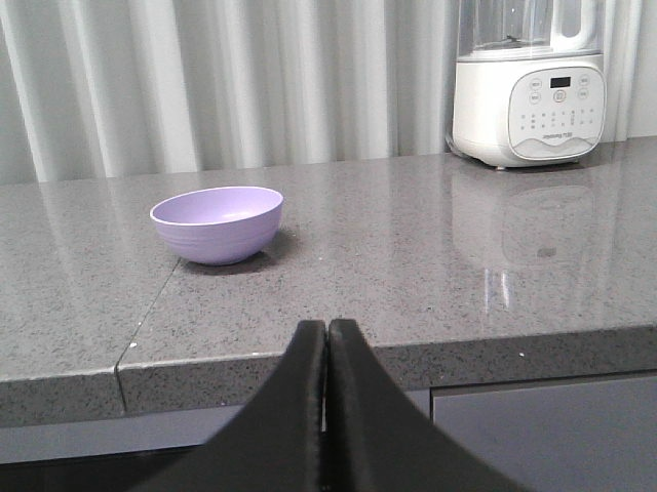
Measured from the camera, the farther of pixel (93, 241) and pixel (348, 129) is pixel (348, 129).
Of the two, pixel (643, 46) and pixel (358, 278), the one nearest the camera is pixel (358, 278).
Seen from the camera, of pixel (575, 228) and pixel (446, 18) the further one is pixel (446, 18).
Measured from the camera, pixel (616, 330) is 37.5 centimeters away.
Pixel (575, 228) lies at a distance from pixel (446, 18) of about 51.4 centimeters.
A straight line from pixel (643, 46) to pixel (348, 129) would be 56.0 centimeters long.
